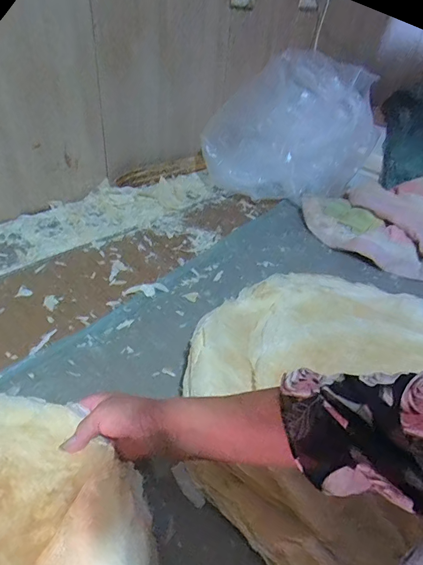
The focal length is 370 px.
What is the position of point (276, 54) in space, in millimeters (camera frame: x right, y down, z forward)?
(199, -696, 1136)

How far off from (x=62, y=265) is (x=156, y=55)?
0.612 meters

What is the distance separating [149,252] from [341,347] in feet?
1.450

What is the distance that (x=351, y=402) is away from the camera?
1.095 ft

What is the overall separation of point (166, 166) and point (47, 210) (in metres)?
0.356

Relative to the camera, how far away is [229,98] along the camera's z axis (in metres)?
1.073

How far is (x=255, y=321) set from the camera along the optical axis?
0.622m

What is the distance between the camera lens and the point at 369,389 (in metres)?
0.332

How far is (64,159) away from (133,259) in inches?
12.79

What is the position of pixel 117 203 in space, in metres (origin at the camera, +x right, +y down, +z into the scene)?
(-0.242, -0.204, 0.960)

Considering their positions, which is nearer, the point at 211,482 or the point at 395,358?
the point at 211,482

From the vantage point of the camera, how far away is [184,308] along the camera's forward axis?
2.245 ft

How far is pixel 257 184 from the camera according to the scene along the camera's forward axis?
1.037 meters

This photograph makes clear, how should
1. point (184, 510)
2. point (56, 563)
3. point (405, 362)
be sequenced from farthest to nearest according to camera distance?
point (405, 362) → point (184, 510) → point (56, 563)

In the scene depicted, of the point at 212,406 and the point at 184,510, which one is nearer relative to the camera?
the point at 212,406

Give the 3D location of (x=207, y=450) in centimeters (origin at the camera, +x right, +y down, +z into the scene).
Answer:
(-0.4, 17.0, 37.6)

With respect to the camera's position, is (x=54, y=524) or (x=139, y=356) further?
(x=139, y=356)

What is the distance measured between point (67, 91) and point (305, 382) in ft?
2.644

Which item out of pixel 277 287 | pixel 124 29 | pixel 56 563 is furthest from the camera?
pixel 124 29

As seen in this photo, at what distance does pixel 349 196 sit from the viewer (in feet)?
3.430

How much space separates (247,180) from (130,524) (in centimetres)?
87.8

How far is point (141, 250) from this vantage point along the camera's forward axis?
0.815 meters

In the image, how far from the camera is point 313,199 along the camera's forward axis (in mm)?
1003
